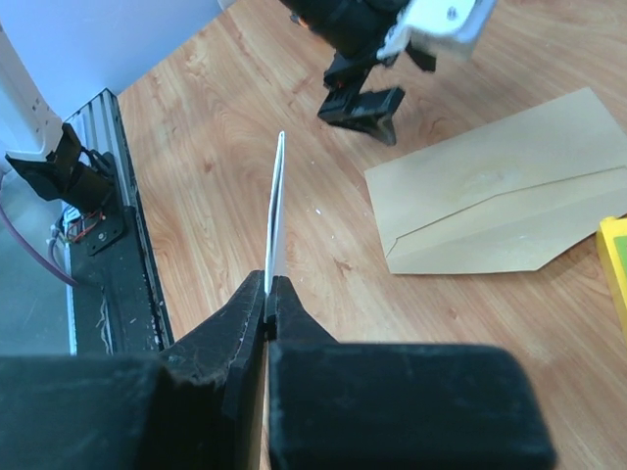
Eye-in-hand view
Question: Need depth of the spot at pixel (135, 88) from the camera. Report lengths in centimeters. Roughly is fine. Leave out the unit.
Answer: 77

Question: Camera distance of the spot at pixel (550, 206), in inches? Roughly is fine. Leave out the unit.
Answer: 14

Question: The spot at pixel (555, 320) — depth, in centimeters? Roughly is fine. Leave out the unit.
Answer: 32

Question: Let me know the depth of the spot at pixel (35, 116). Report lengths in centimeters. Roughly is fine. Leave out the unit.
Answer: 46

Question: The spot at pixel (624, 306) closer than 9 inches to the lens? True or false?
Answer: false

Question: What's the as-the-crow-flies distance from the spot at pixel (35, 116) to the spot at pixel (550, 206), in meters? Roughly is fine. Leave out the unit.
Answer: 0.54

